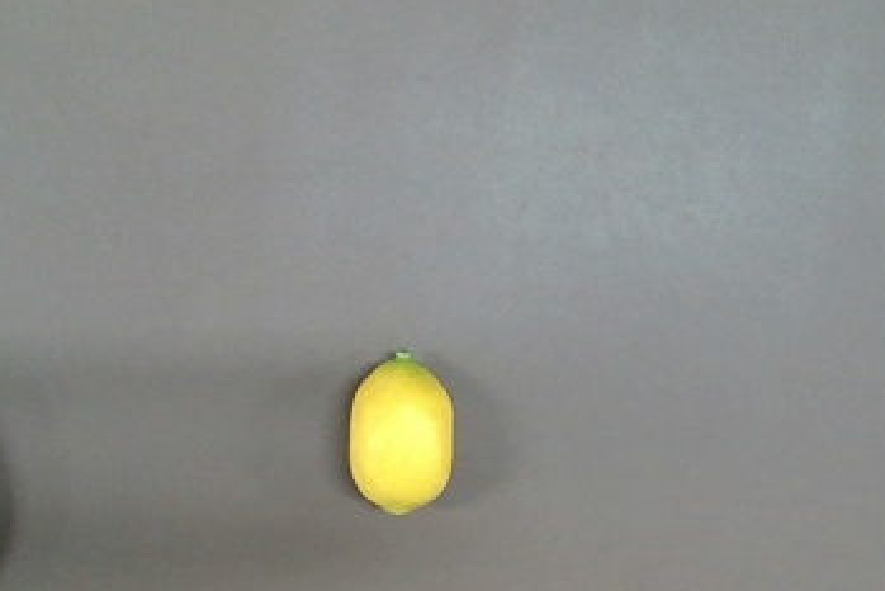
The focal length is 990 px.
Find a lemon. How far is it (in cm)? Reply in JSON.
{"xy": [401, 445], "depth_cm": 53.5}
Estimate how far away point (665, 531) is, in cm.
61.4
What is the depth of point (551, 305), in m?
0.584
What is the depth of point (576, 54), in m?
0.556
